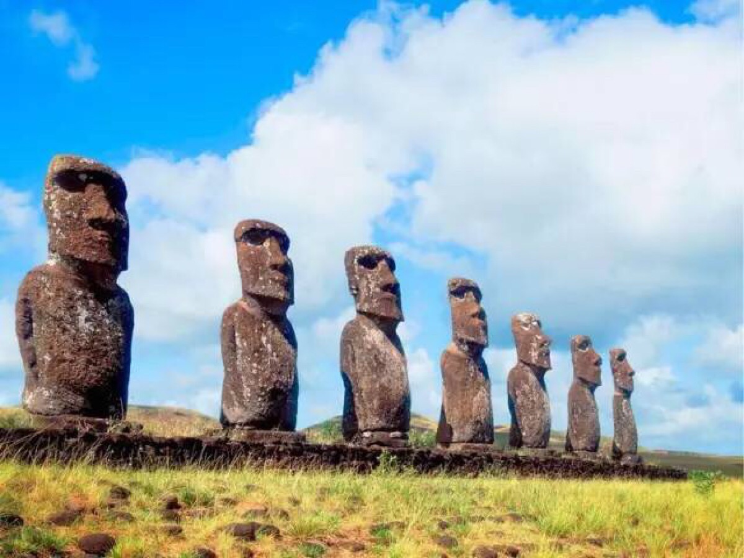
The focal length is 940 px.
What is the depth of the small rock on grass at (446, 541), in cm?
813.3
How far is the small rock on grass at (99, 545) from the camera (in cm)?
661.1
